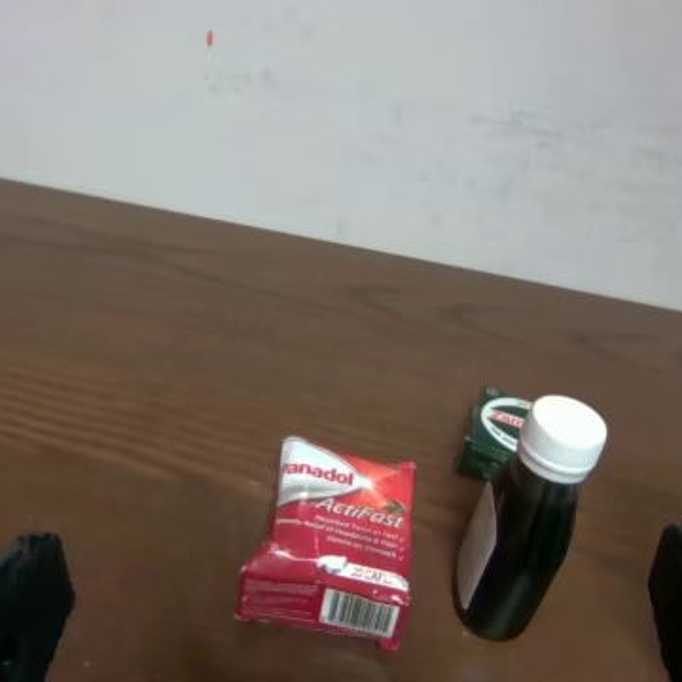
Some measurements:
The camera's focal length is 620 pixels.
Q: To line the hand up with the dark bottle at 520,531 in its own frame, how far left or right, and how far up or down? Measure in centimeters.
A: It's 6.8 cm to the right and 10.0 cm down.
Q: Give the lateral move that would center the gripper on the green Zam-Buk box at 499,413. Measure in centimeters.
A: Estimate: 9.3 cm to the right.
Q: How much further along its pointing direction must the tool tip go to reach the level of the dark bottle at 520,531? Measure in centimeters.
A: Approx. 11.3 cm.
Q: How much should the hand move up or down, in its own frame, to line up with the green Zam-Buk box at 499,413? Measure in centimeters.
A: It's 13.2 cm down in the gripper's frame.
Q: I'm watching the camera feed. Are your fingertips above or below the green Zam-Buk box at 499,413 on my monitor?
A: In the image, the fingertips are below the green Zam-Buk box at 499,413.
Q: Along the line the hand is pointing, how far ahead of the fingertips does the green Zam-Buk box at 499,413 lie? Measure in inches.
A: Around 9.7 in forward.
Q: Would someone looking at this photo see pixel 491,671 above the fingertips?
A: No.
